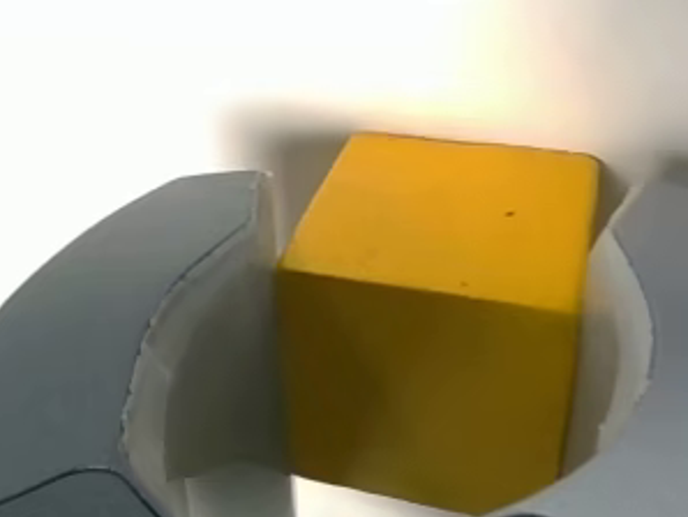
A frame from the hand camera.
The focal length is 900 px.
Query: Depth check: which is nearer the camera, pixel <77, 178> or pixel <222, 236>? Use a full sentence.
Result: Between pixel <77, 178> and pixel <222, 236>, the one more in the foreground is pixel <222, 236>.
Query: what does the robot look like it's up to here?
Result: it seems to be grasping a block, either to pick it up or put it down.
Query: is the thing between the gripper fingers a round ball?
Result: no, it's a block with flat faces and straight edges.
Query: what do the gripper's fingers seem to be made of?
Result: probably grey plastic
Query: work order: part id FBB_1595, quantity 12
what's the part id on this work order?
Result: the part id is FBB_1595.
